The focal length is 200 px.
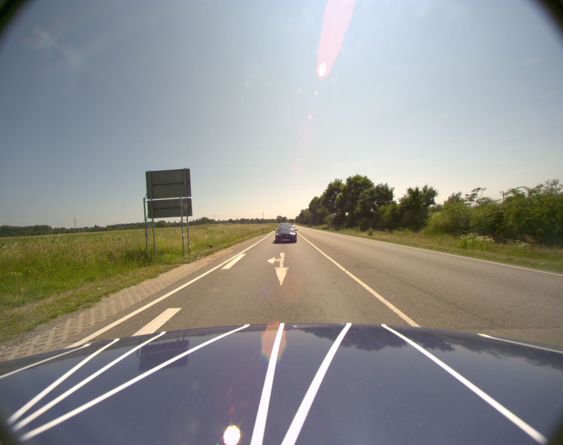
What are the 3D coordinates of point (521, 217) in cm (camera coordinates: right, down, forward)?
(1191, -37, 985)

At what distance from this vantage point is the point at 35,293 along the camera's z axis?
4841 millimetres

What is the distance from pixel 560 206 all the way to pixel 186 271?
16.8 meters

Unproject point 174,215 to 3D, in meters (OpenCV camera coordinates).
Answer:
(-5.39, -0.44, 9.84)

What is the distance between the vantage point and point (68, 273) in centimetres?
612

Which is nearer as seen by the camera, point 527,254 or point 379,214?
point 527,254

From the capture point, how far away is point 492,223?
11321 millimetres

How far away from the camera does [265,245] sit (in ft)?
48.7

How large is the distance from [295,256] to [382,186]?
78.3 ft

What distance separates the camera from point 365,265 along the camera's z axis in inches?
286

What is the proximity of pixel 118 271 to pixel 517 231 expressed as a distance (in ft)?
60.7

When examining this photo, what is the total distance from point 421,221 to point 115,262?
22988 mm

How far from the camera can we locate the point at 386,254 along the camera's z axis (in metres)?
9.64

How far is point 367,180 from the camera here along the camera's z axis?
3699 centimetres

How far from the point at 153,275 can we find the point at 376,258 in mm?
8593

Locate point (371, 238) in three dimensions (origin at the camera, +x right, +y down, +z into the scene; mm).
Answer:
(7599, 1211, 16994)

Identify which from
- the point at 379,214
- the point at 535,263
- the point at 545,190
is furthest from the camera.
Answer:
the point at 379,214

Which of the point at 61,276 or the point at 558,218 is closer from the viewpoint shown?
the point at 61,276

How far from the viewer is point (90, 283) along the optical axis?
19.2ft

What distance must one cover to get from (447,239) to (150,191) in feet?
60.5

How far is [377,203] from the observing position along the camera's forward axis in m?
28.7

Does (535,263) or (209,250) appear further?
(209,250)

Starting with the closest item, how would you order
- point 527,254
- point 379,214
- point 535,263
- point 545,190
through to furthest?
1. point 535,263
2. point 527,254
3. point 545,190
4. point 379,214
